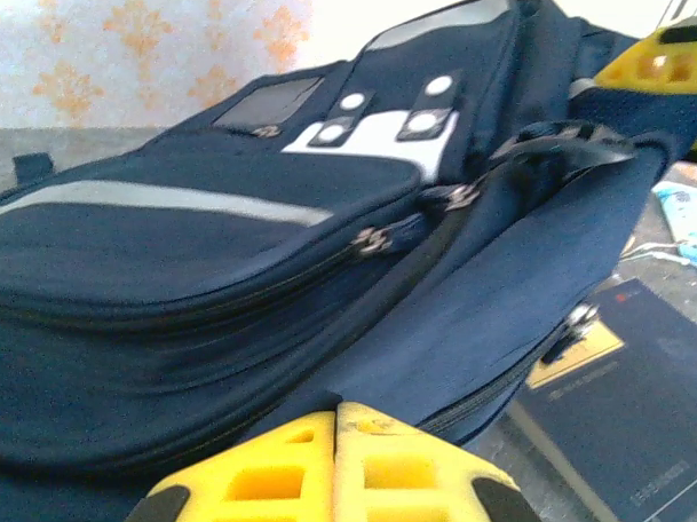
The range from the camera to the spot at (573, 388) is 272 mm.
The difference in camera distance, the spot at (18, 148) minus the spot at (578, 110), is 204 mm.
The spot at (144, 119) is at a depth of 478 mm.
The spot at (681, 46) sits 174 mm from the camera.
